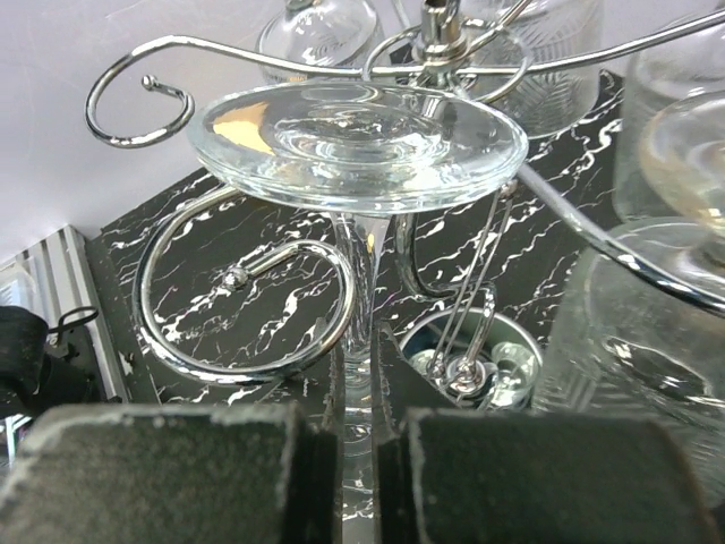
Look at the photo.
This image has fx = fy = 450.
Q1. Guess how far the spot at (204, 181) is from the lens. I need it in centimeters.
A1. ~66.6cm

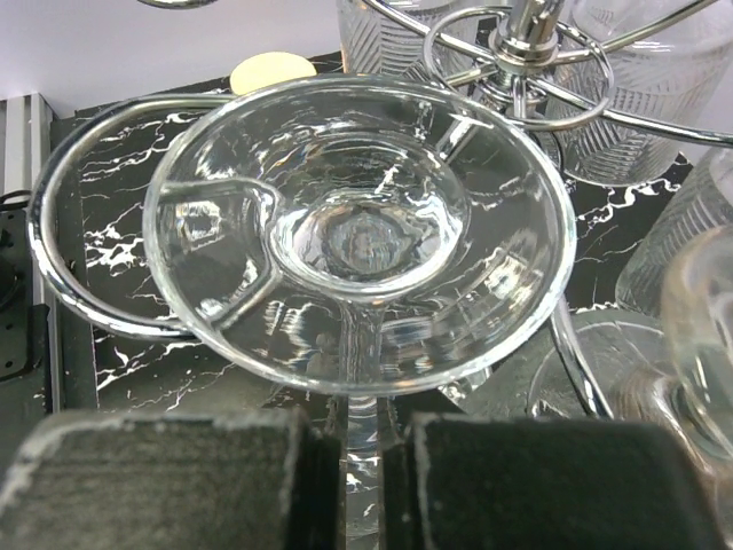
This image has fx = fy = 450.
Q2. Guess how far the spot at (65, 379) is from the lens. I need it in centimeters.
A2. ~42.1cm

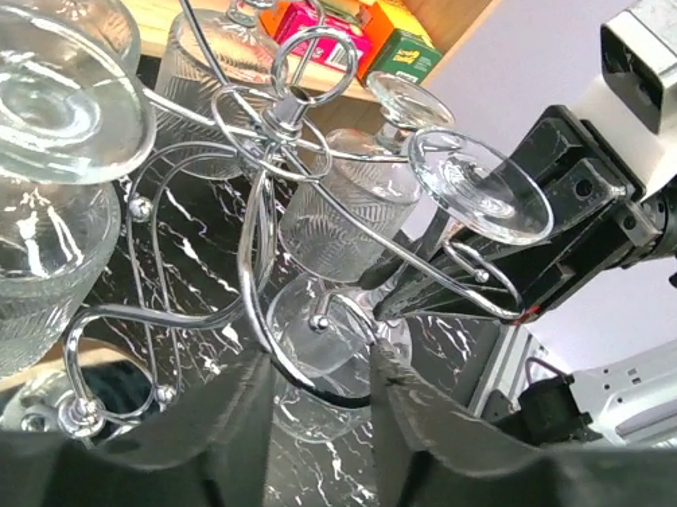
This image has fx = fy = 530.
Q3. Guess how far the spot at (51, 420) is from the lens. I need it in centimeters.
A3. ~38.2cm

